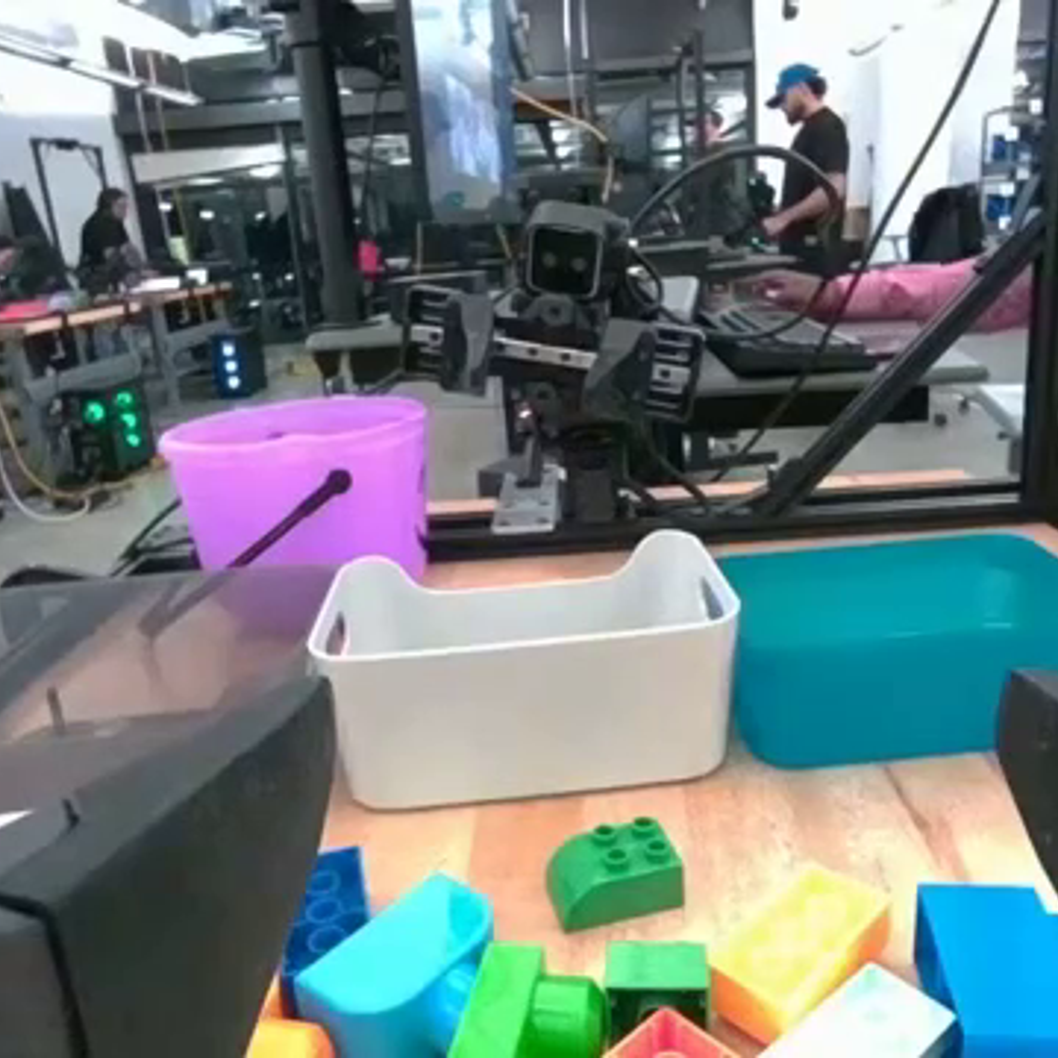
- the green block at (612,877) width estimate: 35 millimetres
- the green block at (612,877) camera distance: 356 millimetres
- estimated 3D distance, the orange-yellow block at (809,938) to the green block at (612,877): 76 millimetres
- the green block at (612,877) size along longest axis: 51 millimetres
